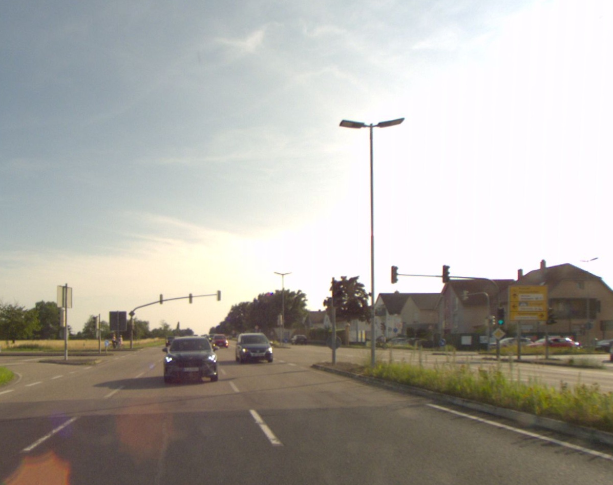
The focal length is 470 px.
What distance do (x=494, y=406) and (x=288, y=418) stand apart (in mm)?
3732

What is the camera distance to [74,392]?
42.5ft

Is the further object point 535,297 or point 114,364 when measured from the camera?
point 535,297

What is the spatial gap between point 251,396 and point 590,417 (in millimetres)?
7169

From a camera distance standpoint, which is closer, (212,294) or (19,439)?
(19,439)

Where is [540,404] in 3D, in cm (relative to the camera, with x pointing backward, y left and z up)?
(-817, -361, -262)

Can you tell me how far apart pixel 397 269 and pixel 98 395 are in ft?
76.5

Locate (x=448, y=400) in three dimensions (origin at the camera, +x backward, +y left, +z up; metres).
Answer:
(-10.47, -2.92, -3.39)

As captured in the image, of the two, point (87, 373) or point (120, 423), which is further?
point (87, 373)

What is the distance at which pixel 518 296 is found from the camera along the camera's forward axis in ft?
111

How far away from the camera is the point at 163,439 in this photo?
22.4ft

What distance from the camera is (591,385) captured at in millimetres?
16233

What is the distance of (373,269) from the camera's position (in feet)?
54.3

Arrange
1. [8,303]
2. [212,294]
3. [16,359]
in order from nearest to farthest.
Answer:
[16,359]
[212,294]
[8,303]

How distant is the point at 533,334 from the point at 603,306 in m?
11.6

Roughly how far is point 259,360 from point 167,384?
1404 cm

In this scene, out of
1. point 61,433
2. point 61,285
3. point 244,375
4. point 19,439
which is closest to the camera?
point 19,439

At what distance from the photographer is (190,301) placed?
52646mm

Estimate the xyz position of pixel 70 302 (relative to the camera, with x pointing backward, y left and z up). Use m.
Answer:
(-30.24, 16.68, -3.89)

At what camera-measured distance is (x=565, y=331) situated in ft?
201

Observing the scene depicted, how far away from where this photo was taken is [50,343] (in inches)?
2235

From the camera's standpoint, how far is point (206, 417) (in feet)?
28.9

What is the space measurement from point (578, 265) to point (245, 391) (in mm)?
64950
